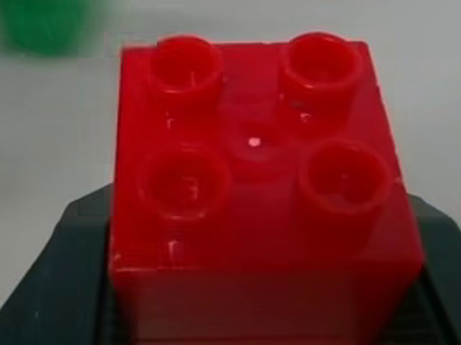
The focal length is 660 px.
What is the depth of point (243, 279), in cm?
6.6
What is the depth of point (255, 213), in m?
0.07
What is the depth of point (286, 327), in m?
0.07
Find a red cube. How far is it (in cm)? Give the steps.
Pixel: (266, 248)
Endpoints: (113, 212), (409, 205)
Size in the image = √((409 - 113)² + (212 - 205)²) = 296 px
Actual size ≈ 3.1 cm
Distance from the camera = focal length · actual size / size in the image = 660 · 3.1 / 296 = 6.9 cm
